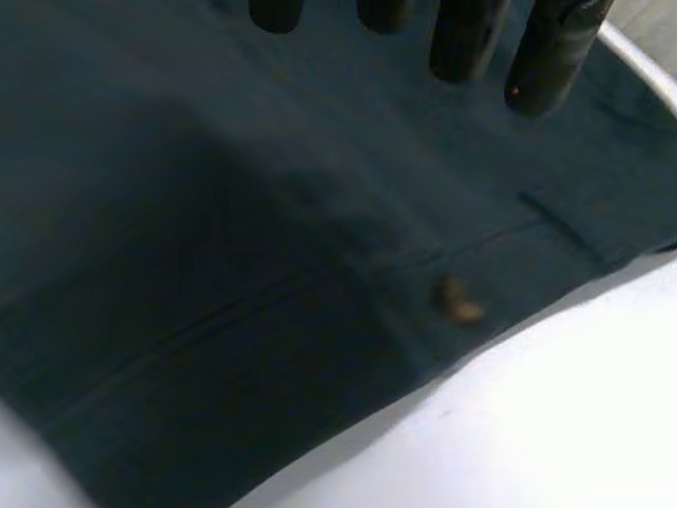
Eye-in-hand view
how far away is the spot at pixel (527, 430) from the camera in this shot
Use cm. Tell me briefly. The spot at pixel (527, 430) sits 24.4 cm from the camera.
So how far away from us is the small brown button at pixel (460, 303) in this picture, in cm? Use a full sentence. From where the picture was taken, the small brown button at pixel (460, 303) is about 24.8 cm away.
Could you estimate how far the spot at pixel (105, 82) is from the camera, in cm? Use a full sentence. Relative to the camera, the spot at pixel (105, 82) sits at a depth of 23.6 cm.
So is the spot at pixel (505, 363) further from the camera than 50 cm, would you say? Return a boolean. false
